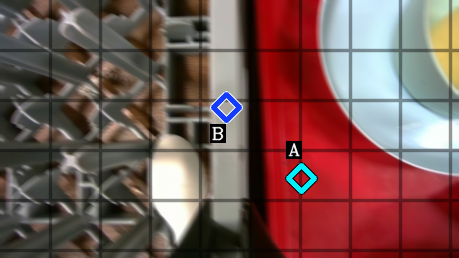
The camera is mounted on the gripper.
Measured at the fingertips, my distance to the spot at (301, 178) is eighty-nine millimetres.
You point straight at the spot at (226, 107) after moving zero millimetres left and forty-six millimetres up.
